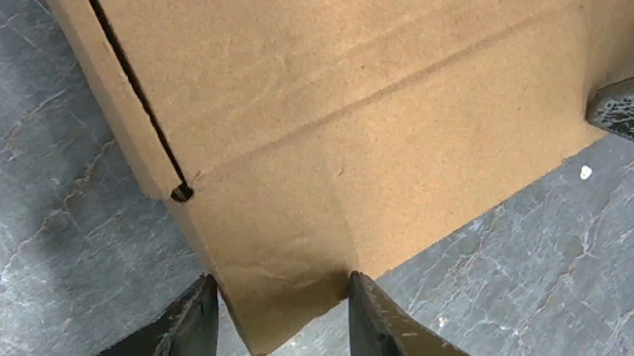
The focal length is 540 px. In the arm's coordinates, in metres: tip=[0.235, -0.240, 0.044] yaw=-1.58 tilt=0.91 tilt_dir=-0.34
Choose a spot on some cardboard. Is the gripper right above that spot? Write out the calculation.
Cardboard: at (354, 65)
Going straight down, the gripper lands at: (281, 291)
Gap right in the image: about 0.010 m
Gap up in the image: about 0.058 m
Image right, in the arm's axes = (cos(yaw), sin(yaw)) = (cos(-1.58), sin(-1.58)) = (-0.009, -1.000)
Image up, in the arm's axes = (-sin(yaw), cos(yaw)) = (1.000, -0.009)
Move = gap right * image right + gap up * image up = 0.010 * (-0.009, -1.000) + 0.058 * (1.000, -0.009) = (0.058, -0.011) m
Target = tip + move = (0.235, -0.240) + (0.058, -0.011) = (0.293, -0.251) m
Length of the move = sqrt(0.058^2 + (-0.011)^2) = 0.059 m
Lined up (within 0.02 m)? 0.059 >= 0.02, so no
